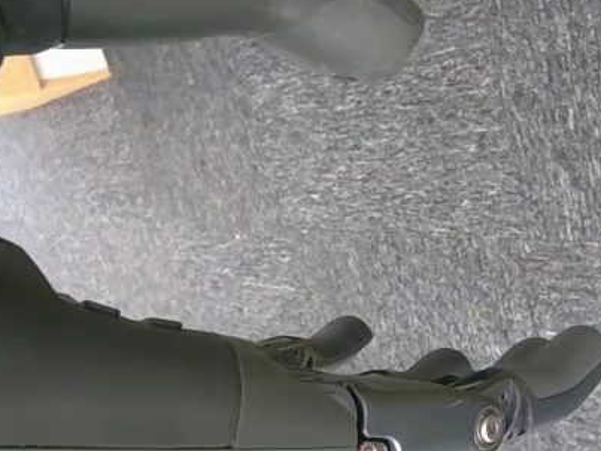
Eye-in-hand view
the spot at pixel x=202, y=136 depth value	94.0cm
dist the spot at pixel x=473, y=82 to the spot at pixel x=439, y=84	3.9cm
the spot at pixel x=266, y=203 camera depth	87.5cm
